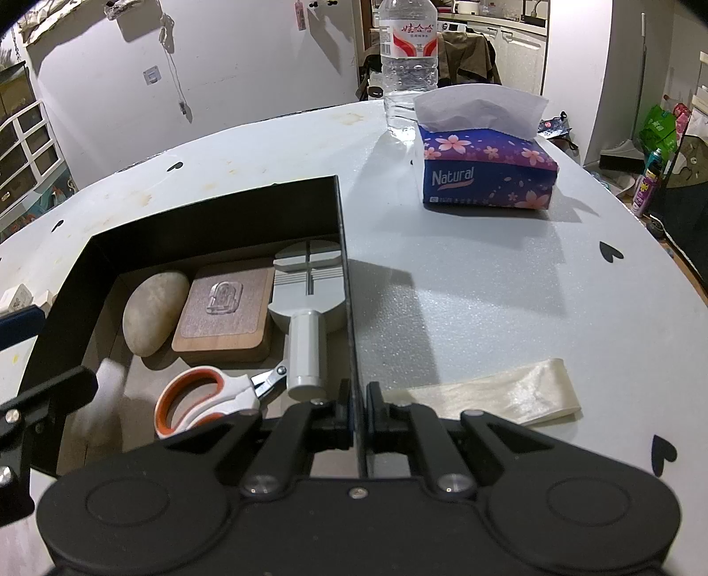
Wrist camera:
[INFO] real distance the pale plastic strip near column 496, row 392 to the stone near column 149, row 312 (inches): 8.3
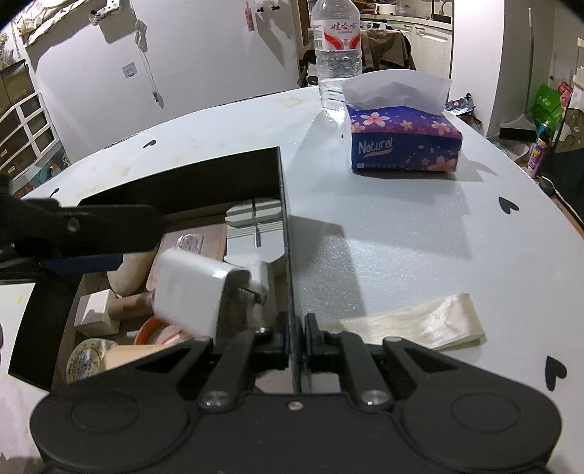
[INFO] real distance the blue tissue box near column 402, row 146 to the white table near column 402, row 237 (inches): 3.8
